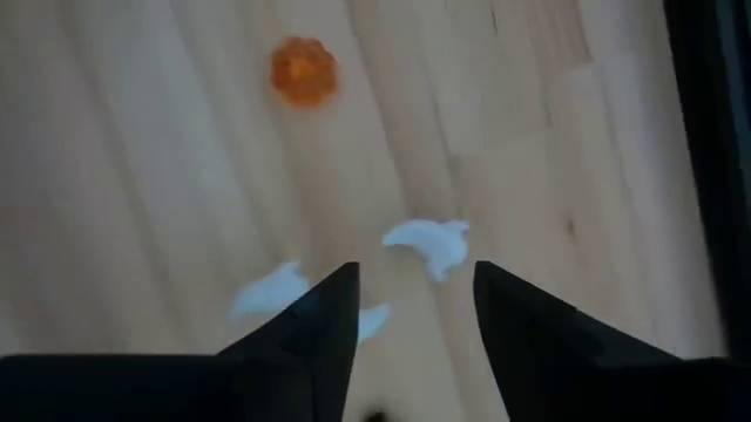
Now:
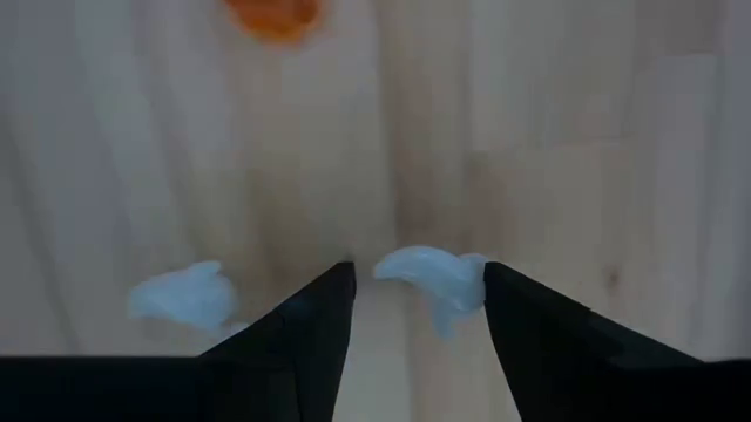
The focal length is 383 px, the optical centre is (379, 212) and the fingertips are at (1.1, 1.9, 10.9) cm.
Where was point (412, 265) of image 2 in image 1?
[410, 233]
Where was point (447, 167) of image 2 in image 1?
[434, 167]
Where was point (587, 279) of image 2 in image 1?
[550, 228]
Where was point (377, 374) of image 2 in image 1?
[409, 327]
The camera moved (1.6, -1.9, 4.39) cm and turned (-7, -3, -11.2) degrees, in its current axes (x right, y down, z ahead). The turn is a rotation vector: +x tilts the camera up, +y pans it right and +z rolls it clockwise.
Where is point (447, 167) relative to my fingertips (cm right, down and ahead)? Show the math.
Same point in image 1: (434, 167)
Lens distortion: small
Corrected for the turn = (434, 167) rotated by (7, 3, 11.2) degrees = (468, 132)
Parallax in y = 132 − 167 = -35 px
Pixels from centre = 132 − 212 = -80 px
Depth = (focal length × move down − pixels from centre × move ahead) / parallax = (383 × (-1.9) − (-80) × 4.39) / (-35) = (-727.7 − (-351.2)) / (-35) = -376.5 / (-35) = 10.8 cm
Right of the camera = (x − centre x) × depth / focal length = (447 − 379) × 10.8 / 383 = 1.9 cm
Down from the camera = (y − centre y) × depth / focal length = (167 − 212) × 10.8 / 383 = -1.3 cm
From the fingertips = (right, down, depth) − fingertips = (1.9, -1.3, 10.8) − (1.1, 1.9, 10.9) = (0.8, -3.2, -0.1) cm
Would the fingertips close on that exact spot? no
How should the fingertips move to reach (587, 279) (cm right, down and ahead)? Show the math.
Same point in image 1: (550, 228)
Lens distortion: small
Corrected for the turn = (550, 228) rotated by (7, 3, 11.2) degrees = (572, 217)
Parallax in y = 217 − 279 = -62 px
Pixels from centre = 217 − 212 = 5 px
Depth = (focal length × move down − pixels from centre × move ahead) / parallax = (383 × (-1.9) − 5 × 4.39) / (-62) = (-727.7 − 21.95) / (-62) = -749.65 / (-62) = 12.1 cm
Right of the camera = (x − centre x) × depth / focal length = (587 − 379) × 12.1 / 383 = 6.6 cm
Down from the camera = (y − centre y) × depth / focal length = (279 − 212) × 12.1 / 383 = 2.1 cm
From the fingertips = (right, down, depth) − fingertips = (6.6, 2.1, 12.1) − (1.1, 1.9, 10.9) = (5.5, 0.2, 1.2) cm
Would the fingertips close on that exact spot? no
